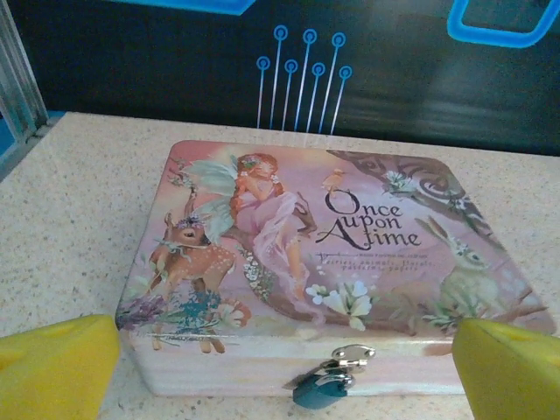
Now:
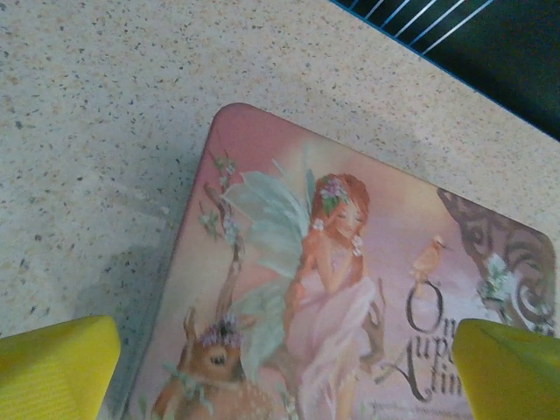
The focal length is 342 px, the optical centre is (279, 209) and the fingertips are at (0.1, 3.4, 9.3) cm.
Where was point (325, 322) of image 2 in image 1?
[262, 214]
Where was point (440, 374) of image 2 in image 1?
[373, 234]
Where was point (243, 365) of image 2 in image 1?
[208, 236]
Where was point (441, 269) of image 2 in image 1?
[347, 183]
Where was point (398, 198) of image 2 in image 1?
[298, 157]
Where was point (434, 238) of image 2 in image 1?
[334, 170]
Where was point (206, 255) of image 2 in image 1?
[174, 192]
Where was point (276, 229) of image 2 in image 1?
[216, 178]
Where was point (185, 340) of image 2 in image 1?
[166, 227]
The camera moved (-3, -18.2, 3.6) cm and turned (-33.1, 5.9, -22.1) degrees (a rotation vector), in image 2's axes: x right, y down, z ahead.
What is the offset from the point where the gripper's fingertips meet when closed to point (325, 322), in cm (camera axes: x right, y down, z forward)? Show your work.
Match in image 1: (262, 214)
Lens distortion: small
Corrected for the turn = (262, 214) rotated by (33.1, -5.9, 22.1) degrees = (263, -19)
Shift in y = -19 - 322 = -341 px
Pixels from centre = -19 - 209 = -228 px
Depth = (focal length * move down - pixels from centre * move ahead) / shift = (342 * (-18.2) - (-228) * 3.6) / (-341) = (-6224.4 - (-820.8)) / (-341) = -5403.6 / (-341) = 15.8 cm
Right of the camera = (x - centre x) * depth / focal length = (325 - 279) * 15.8 / 342 = 2.1 cm
Down from the camera = (y - centre y) * depth / focal length = (322 - 209) * 15.8 / 342 = 5.2 cm
From the fingertips = (right, down, depth) - fingertips = (2.1, 5.2, 15.8) - (0.1, 3.4, 9.3) = (2.0, 1.8, 6.5) cm
Between the fingers? no
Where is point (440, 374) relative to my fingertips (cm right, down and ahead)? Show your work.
Match in image 1: (373, 234)
Lens distortion: small
Corrected for the turn = (373, 234) rotated by (33.1, -5.9, 22.1) degrees = (367, 60)
Shift in y = 60 - 374 = -314 px
Pixels from centre = 60 - 209 = -149 px
Depth = (focal length * move down - pixels from centre * move ahead) / shift = (342 * (-18.2) - (-149) * 3.6) / (-314) = (-6224.4 - (-536.4)) / (-314) = -5688 / (-314) = 18.1 cm
Right of the camera = (x - centre x) * depth / focal length = (440 - 279) * 18.1 / 342 = 8.5 cm
Down from the camera = (y - centre y) * depth / focal length = (374 - 209) * 18.1 / 342 = 8.7 cm
From the fingertips = (right, down, depth) - fingertips = (8.5, 8.7, 18.1) - (0.1, 3.4, 9.3) = (8.4, 5.3, 8.8) cm
Between the fingers? no
